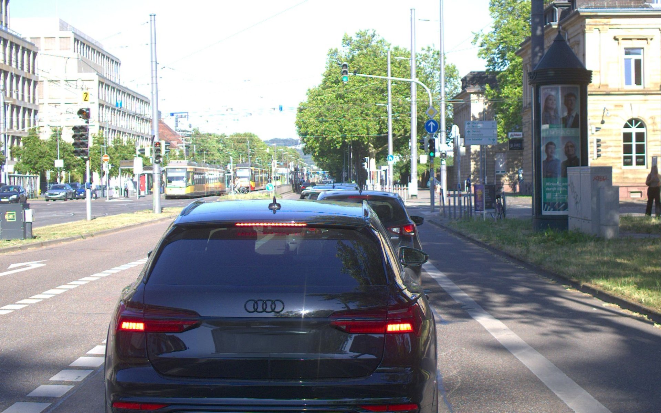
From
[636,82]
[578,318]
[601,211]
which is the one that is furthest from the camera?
[636,82]

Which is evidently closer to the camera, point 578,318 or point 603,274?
point 578,318

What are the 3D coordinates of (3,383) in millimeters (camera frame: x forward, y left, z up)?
(9055, 2490, -1384)

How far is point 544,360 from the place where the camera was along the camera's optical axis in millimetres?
10445

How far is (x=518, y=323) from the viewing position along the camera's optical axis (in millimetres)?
13345

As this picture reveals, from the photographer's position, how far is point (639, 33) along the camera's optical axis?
211 ft

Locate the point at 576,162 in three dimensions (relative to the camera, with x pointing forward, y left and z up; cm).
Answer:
(3083, -647, 102)

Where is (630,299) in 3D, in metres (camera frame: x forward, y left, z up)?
(15.16, -3.88, -1.24)

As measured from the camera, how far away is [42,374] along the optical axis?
943 cm

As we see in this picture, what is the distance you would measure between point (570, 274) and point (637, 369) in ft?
30.2

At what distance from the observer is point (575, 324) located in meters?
13.2

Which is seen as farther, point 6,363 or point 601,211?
point 601,211

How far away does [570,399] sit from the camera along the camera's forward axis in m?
8.48

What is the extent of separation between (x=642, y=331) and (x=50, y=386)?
6.57 m

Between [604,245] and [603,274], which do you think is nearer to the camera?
[603,274]

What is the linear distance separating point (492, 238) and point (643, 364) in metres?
19.2

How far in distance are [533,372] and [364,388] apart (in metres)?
4.18

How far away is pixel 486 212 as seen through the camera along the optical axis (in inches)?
1453

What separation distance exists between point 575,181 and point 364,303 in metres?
25.7

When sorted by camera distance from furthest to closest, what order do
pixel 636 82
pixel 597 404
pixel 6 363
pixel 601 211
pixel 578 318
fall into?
1. pixel 636 82
2. pixel 601 211
3. pixel 578 318
4. pixel 6 363
5. pixel 597 404

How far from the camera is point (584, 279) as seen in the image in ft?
59.9

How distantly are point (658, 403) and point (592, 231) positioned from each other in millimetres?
19734

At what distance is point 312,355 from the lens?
5912 millimetres
